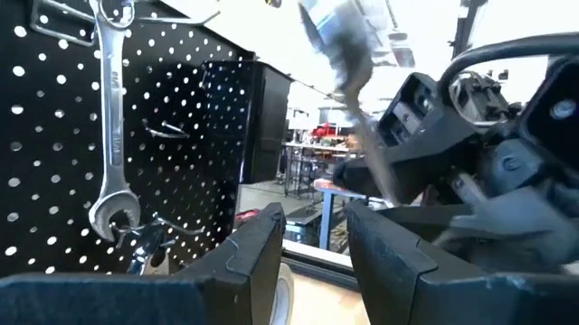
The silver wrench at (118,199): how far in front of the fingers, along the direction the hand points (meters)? 0.053 m
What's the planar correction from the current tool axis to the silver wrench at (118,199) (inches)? Left by 4.3 in; down by 0.8 in
